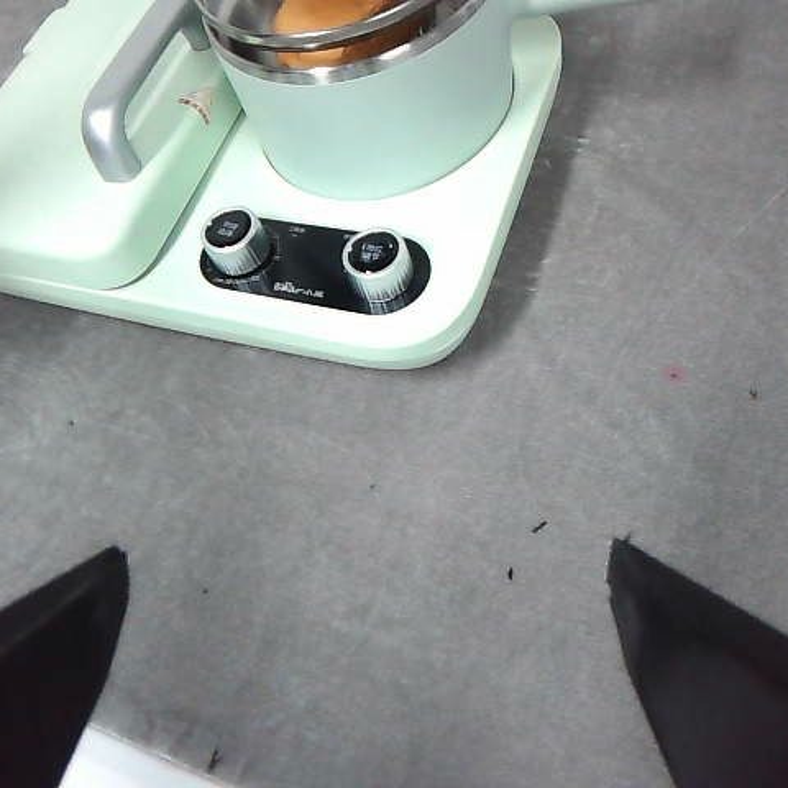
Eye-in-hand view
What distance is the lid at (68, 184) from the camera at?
42.3 cm
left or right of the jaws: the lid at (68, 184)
left
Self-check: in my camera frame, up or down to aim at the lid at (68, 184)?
up
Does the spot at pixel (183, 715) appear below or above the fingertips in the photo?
below
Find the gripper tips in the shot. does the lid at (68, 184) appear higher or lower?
higher
